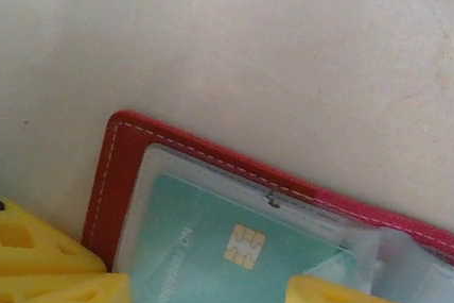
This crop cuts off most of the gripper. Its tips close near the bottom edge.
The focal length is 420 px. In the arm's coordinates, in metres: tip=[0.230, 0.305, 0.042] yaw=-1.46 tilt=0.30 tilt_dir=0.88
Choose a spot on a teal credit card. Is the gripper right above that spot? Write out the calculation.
Teal credit card: at (214, 266)
Spot straight below the gripper: (220, 256)
Error right in the image ≈ -0.001 m
Error up in the image ≈ -0.003 m
Image right, in the arm's axes = (cos(yaw), sin(yaw)) = (cos(-1.46), sin(-1.46)) = (0.111, -0.994)
Image up, in the arm's axes = (-sin(yaw), cos(yaw)) = (0.994, 0.111)
Move = error right · image right + error up · image up = -0.001 · (0.111, -0.994) + (-0.003) · (0.994, 0.111) = (-0.003, 0.001) m
New position = tip + move = (0.230, 0.305) + (-0.003, 0.001) = (0.227, 0.306) m
Distance to move = √((-0.003)² + 0.001²) = 0.003 m
Lined up (within 0.02 m)? 0.003 < 0.02, so yes
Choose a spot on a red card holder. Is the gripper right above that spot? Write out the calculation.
Red card holder: at (134, 131)
Spot straight below the gripper: (220, 256)
Error right in the image ≈ -0.027 m
Error up in the image ≈ 0.030 m
Image right, in the arm's axes = (cos(yaw), sin(yaw)) = (cos(-1.46), sin(-1.46)) = (0.111, -0.994)
Image up, in the arm's axes = (-sin(yaw), cos(yaw)) = (0.994, 0.111)
Move = error right · image right + error up · image up = -0.027 · (0.111, -0.994) + 0.030 · (0.994, 0.111) = (0.027, 0.030) m
New position = tip + move = (0.230, 0.305) + (0.027, 0.030) = (0.257, 0.335) m
Distance to move = √(0.027² + 0.030²) = 0.040 m
Lined up (within 0.02 m)? 0.040 ≥ 0.02, so no
